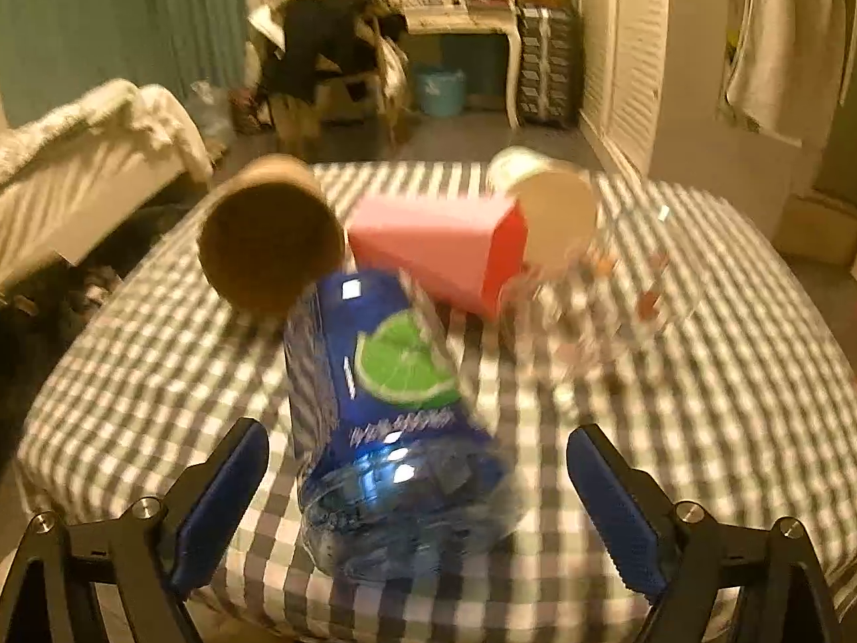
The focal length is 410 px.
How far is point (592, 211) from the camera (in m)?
0.249
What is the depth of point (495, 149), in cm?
186.3
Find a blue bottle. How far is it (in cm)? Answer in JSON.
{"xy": [406, 487], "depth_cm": 9.8}
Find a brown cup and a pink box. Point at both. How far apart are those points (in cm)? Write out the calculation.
Brown cup: at (273, 235), depth: about 29.0 cm
Pink box: at (461, 247), depth: about 20.5 cm
Offset across the image: about 13.3 cm
Depth offset = 29.0 - 20.5 = 8.5 cm
Distance = sqrt(offset across the image^2 + depth offset^2) = sqrt(13.3^2 + 8.5^2) = 15.8 cm
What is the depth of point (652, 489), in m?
0.072
